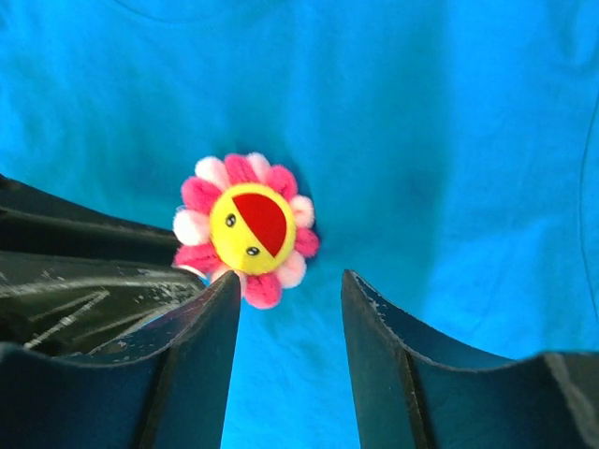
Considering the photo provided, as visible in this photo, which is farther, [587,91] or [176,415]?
[587,91]

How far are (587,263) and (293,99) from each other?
13.4cm

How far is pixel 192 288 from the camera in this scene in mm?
148

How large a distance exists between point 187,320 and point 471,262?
11.8 centimetres

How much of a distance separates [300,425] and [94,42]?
9.35 inches

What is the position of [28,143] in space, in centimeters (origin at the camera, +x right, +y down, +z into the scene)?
(-17.1, -5.3, 22.9)

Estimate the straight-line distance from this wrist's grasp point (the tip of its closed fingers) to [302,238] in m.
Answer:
0.024

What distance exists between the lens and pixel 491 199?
145 mm

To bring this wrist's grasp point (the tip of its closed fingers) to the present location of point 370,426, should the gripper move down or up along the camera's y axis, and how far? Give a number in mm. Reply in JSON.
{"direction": "down", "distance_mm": 31}

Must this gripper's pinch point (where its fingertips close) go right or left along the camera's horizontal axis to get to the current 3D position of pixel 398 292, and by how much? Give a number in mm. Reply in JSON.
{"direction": "right", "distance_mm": 49}

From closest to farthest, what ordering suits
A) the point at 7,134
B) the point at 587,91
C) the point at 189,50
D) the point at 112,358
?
the point at 112,358
the point at 587,91
the point at 189,50
the point at 7,134

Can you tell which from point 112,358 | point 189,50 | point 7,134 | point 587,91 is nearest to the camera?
point 112,358

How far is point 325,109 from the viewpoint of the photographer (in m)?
0.162

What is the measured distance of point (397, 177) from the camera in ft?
0.516

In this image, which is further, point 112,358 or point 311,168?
point 311,168

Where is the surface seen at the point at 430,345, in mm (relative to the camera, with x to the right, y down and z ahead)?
(28, 25, 78)

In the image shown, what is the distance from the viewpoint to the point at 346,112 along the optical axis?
0.160 metres

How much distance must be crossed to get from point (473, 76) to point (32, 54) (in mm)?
237

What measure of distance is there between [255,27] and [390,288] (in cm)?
13.4

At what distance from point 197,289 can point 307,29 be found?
0.120 metres

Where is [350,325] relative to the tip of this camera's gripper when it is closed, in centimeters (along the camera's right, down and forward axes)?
(2.1, 1.3, -2.5)

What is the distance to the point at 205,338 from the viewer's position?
3.53 inches

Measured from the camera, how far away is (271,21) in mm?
162

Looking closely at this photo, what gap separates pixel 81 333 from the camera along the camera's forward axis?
154 millimetres

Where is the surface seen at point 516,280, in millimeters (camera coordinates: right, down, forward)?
(89, 21, 148)

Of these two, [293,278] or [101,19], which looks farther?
[101,19]

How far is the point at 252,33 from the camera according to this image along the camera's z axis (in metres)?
0.166
